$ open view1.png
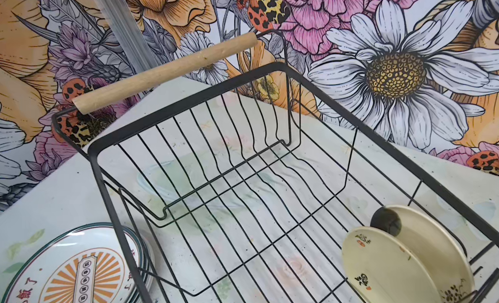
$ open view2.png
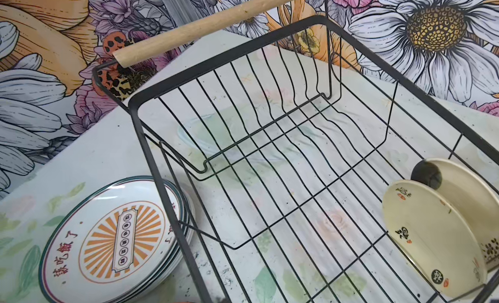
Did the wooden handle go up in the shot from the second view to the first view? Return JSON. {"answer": "no"}
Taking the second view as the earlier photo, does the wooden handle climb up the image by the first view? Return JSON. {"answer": "no"}
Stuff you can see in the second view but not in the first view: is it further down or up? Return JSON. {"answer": "down"}
